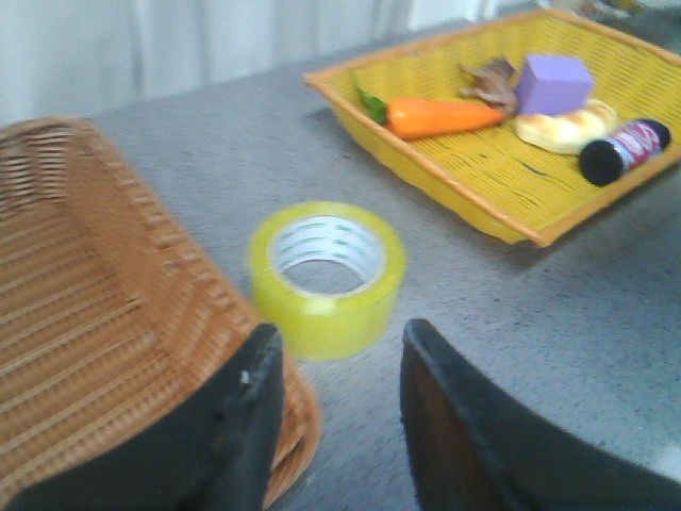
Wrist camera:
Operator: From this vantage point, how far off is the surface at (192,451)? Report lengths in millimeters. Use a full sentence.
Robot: Relative to the camera, the surface at (192,451) sits at a depth of 63 mm.
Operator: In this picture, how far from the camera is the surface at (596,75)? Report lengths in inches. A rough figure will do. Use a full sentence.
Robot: The z-distance from the camera to the surface at (596,75) is 26 in.
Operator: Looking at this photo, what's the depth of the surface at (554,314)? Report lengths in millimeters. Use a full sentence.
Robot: The range from the camera to the surface at (554,314) is 407 mm.
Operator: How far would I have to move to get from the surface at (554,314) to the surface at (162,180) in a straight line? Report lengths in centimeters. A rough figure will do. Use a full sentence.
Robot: The vector from the surface at (554,314) to the surface at (162,180) has a length of 35 cm.
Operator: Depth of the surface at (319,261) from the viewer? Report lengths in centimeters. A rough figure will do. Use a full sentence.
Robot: From where the picture was taken, the surface at (319,261) is about 43 cm away.
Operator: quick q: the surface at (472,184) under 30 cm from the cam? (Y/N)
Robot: N
